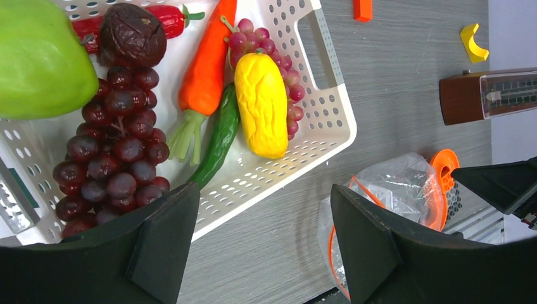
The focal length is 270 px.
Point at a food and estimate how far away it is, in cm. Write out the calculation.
Location: (261, 104)
Edge pixels: (253, 53), (273, 158)
Size in the image = √((273 − 253)² + (158 − 53)²) = 107 px
True size ≈ 11.6 cm
Depth = focal length × true size ÷ size in the image = 270 × 11.6 ÷ 107 = 29.3 cm
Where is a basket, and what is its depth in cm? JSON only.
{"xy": [330, 121], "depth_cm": 32.3}
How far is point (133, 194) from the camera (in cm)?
22.3
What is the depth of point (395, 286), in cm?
7.5
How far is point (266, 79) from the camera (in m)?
0.255
